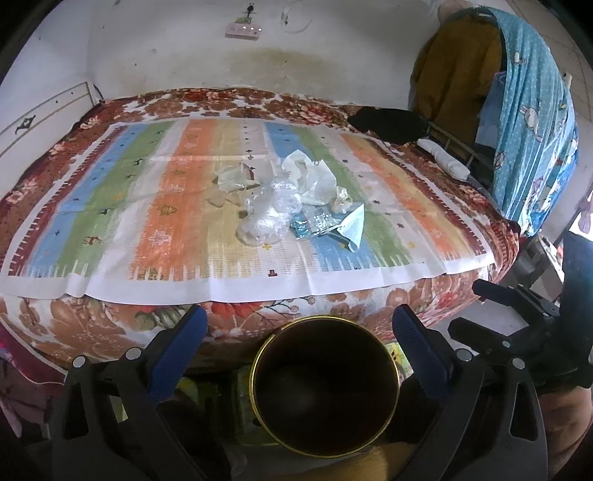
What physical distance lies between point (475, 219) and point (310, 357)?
759 mm

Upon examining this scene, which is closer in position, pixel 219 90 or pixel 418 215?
pixel 418 215

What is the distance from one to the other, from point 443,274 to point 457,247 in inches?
5.75

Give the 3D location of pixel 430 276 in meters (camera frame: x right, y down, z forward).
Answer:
(0.288, 0.069, 0.441)

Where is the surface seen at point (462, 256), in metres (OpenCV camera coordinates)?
(0.457, 0.033, 0.521)

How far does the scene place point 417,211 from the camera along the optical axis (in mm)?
619

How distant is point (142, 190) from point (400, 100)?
1630 mm

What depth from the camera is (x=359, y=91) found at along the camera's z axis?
1.19 metres

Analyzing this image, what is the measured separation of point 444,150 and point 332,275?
1.23 metres

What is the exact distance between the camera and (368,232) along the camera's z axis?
49.0 cm

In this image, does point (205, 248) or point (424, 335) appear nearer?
point (424, 335)

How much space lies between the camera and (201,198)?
445 mm

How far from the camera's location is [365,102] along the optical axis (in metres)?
1.26

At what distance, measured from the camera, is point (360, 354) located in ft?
1.32

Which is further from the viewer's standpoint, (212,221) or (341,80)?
(341,80)

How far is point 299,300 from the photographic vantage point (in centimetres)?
34.4

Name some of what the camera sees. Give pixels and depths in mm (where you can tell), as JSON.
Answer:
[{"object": "striped cloth", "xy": [111, 207], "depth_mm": 357}, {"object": "floral blanket", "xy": [93, 329]}, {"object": "white plastic bag", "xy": [311, 178], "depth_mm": 424}, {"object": "white roll", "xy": [445, 159], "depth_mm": 996}, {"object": "shiny blue wrapper", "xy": [315, 226], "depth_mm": 413}, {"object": "pale blue face mask", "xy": [354, 226], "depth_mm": 425}]

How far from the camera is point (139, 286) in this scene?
27.2 cm
